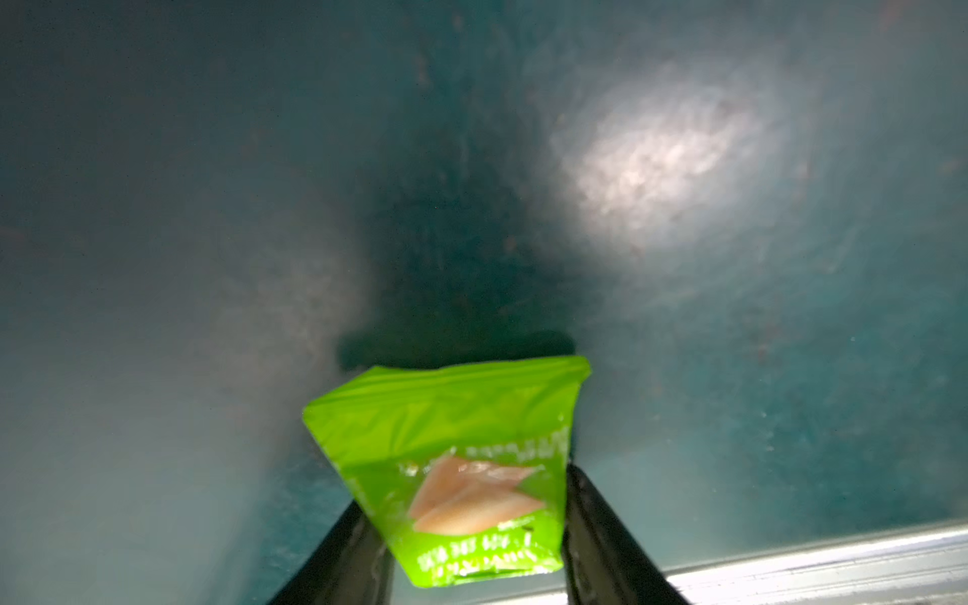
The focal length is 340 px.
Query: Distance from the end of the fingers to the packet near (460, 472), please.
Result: 37 mm
